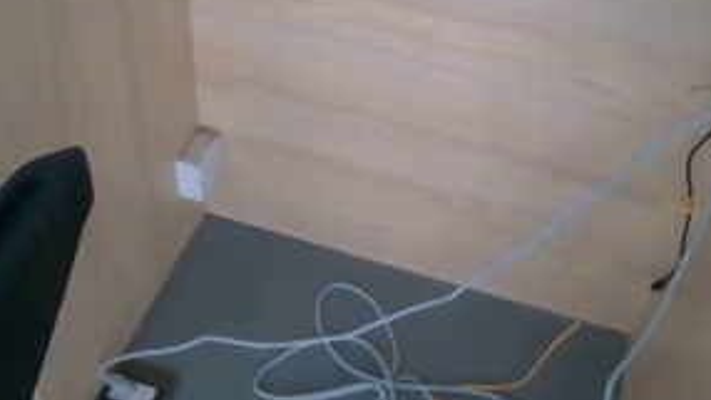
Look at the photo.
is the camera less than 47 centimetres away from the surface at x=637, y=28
Nope
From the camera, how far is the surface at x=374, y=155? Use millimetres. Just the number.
1123
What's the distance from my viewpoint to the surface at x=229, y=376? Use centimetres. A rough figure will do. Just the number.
115
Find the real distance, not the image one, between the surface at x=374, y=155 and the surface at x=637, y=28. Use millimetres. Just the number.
388
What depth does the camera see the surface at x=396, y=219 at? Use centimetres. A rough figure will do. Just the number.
120
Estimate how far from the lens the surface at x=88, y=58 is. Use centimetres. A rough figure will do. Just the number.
87
